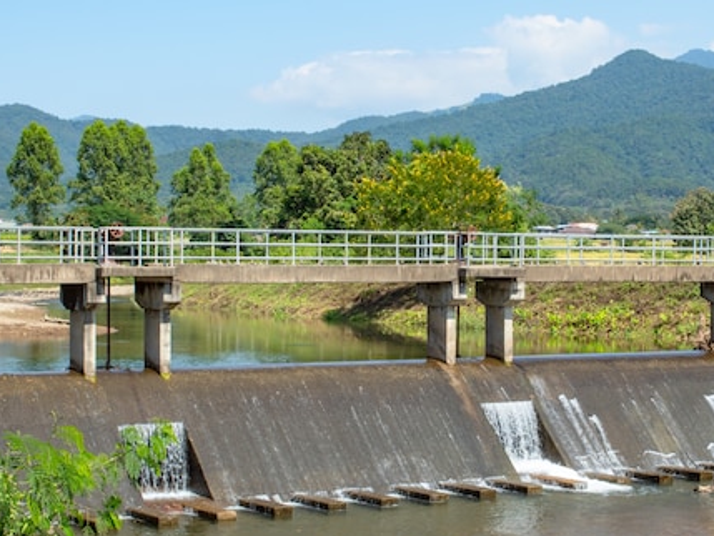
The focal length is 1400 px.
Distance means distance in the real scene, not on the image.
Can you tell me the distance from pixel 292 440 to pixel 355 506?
10.0 ft

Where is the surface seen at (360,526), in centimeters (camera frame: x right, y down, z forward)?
(8, 601, 3249)

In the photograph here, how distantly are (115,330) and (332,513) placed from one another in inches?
1719

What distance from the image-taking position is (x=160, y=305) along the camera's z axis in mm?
38015

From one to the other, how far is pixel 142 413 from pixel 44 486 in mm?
21768

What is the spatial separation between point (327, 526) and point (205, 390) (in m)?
6.46

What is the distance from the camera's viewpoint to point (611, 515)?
34.1 meters

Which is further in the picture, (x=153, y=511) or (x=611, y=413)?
(x=611, y=413)

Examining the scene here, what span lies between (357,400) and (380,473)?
276 centimetres

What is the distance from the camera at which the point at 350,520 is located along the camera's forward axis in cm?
3313

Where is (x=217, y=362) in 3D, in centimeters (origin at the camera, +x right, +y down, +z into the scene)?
(-601, 405, 6044)

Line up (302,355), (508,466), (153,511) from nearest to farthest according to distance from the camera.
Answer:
(153,511)
(508,466)
(302,355)

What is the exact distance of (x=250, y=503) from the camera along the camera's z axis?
3375cm

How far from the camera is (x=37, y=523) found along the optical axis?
13946 millimetres

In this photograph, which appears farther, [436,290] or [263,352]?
[263,352]

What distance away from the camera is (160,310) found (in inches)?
1499

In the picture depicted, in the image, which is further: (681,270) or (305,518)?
(681,270)

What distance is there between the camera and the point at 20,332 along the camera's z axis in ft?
252

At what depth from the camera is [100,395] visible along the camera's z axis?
35.7 meters

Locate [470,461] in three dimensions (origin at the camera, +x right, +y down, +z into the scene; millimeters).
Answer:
(3105, 5321, 38287)

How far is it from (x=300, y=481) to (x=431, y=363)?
7.89 metres

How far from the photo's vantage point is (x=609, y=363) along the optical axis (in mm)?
44006

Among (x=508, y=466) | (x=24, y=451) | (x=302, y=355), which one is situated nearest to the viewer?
(x=24, y=451)
